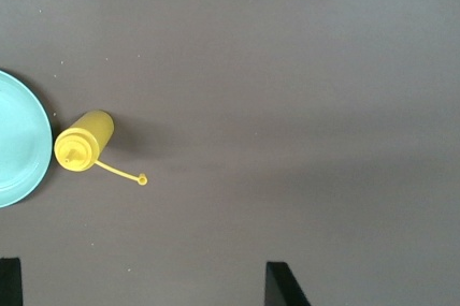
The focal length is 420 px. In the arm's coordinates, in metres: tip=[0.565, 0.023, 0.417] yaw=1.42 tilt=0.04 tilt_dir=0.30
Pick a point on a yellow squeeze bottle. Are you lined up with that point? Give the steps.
Yellow squeeze bottle: at (80, 144)
Going straight down, the gripper lands at: (158, 116)
Error right in the image: about -0.079 m
Error up in the image: about -0.006 m
Image right, in the arm's axes = (cos(yaw), sin(yaw)) = (cos(1.42), sin(1.42)) = (0.150, 0.989)
Image up, in the arm's axes = (-sin(yaw), cos(yaw)) = (-0.989, 0.150)
Move = error right * image right + error up * image up = -0.079 * (0.150, 0.989) + (-0.006) * (-0.989, 0.150) = (-0.006, -0.079) m
New position = tip + move = (0.565, 0.023) + (-0.006, -0.079) = (0.559, -0.056) m
Distance to move = sqrt((-0.006)^2 + (-0.079)^2) = 0.079 m
Lined up (within 0.02 m)? 0.079 >= 0.02, so no
